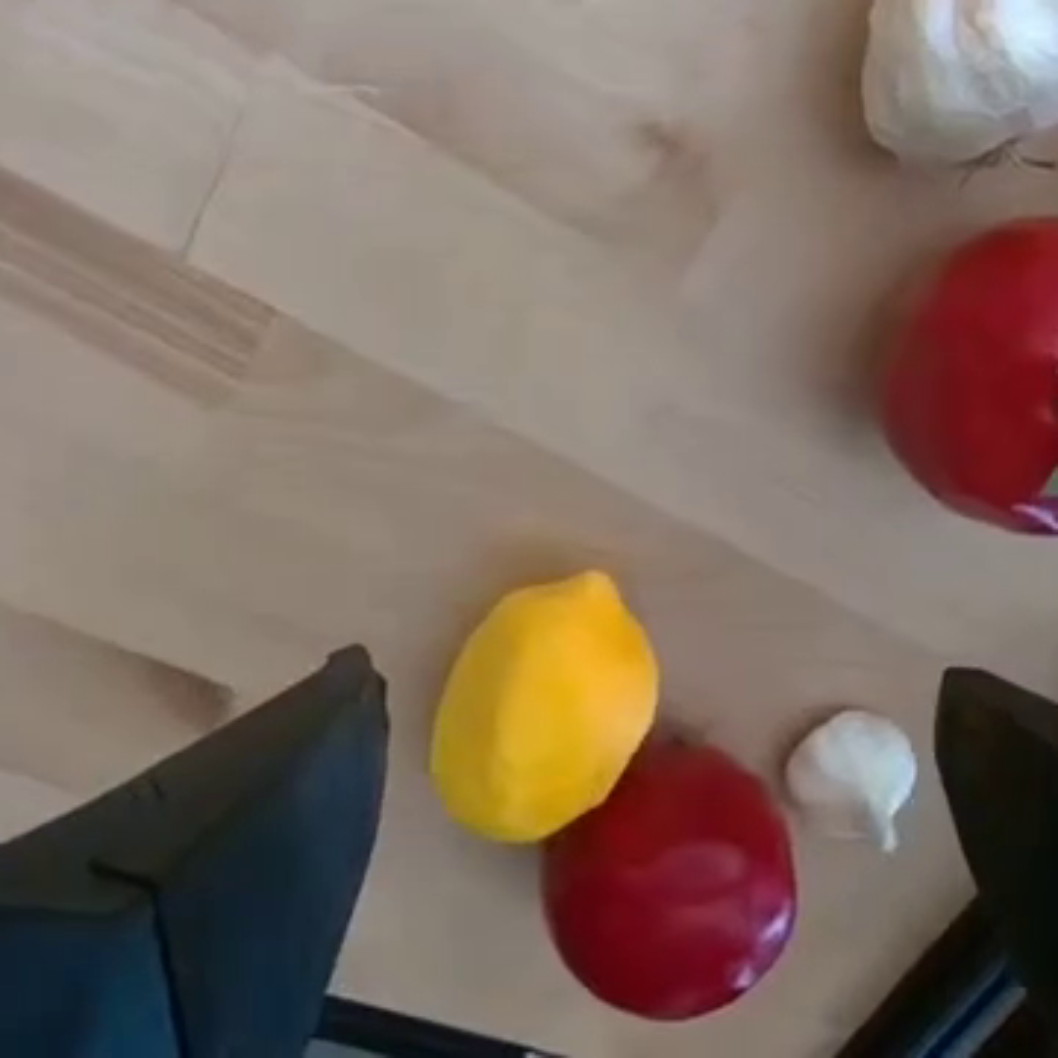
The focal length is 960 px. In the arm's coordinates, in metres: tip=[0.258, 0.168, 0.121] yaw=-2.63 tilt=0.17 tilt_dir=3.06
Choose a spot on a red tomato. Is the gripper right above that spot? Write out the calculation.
Red tomato: at (1056, 392)
Spot straight below the gripper: (553, 376)
Gap right in the picture ≈ 0.092 m
Gap up in the picture ≈ 0.009 m
Picture right, in the arm's axes = (cos(yaw), sin(yaw)) = (cos(-2.63), sin(-2.63)) = (-0.872, -0.490)
Picture up, in the arm's axes = (-sin(yaw), cos(yaw)) = (0.490, -0.872)
Move = gap right * picture right + gap up * picture up = 0.092 * (-0.872, -0.490) + 0.009 * (0.490, -0.872) = (-0.076, -0.053) m
New position = tip + move = (0.258, 0.168) + (-0.076, -0.053) = (0.182, 0.115) m
Length of the move = sqrt((-0.076)^2 + (-0.053)^2) = 0.093 m
Lined up (within 0.02 m)? 0.093 >= 0.02, so no
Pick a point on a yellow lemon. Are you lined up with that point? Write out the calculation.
Yellow lemon: at (553, 689)
Spot straight below the gripper: (553, 376)
Gap right in the picture ≈ -0.005 m
Gap up in the picture ≈ -0.060 m
Picture right, in the arm's axes = (cos(yaw), sin(yaw)) = (cos(-2.63), sin(-2.63)) = (-0.872, -0.490)
Picture up, in the arm's axes = (-sin(yaw), cos(yaw)) = (0.490, -0.872)
Move = gap right * picture right + gap up * picture up = -0.005 * (-0.872, -0.490) + (-0.060) * (0.490, -0.872) = (-0.025, 0.055) m
New position = tip + move = (0.258, 0.168) + (-0.025, 0.055) = (0.233, 0.223) m
Length of the move = sqrt((-0.025)^2 + 0.055^2) = 0.060 m
Lined up (within 0.02 m)? 0.060 >= 0.02, so no
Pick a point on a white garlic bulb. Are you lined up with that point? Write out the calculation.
White garlic bulb: at (983, 69)
Spot straight below the gripper: (553, 376)
Gap right in the picture ≈ 0.074 m
Gap up in the picture ≈ 0.065 m
Picture right, in the arm's axes = (cos(yaw), sin(yaw)) = (cos(-2.63), sin(-2.63)) = (-0.872, -0.490)
Picture up, in the arm's axes = (-sin(yaw), cos(yaw)) = (0.490, -0.872)
Move = gap right * picture right + gap up * picture up = 0.074 * (-0.872, -0.490) + 0.065 * (0.490, -0.872) = (-0.033, -0.093) m
New position = tip + move = (0.258, 0.168) + (-0.033, -0.093) = (0.225, 0.075) m
Length of the move = sqrt((-0.033)^2 + (-0.093)^2) = 0.099 m
Lined up (within 0.02 m)? 0.099 >= 0.02, so no
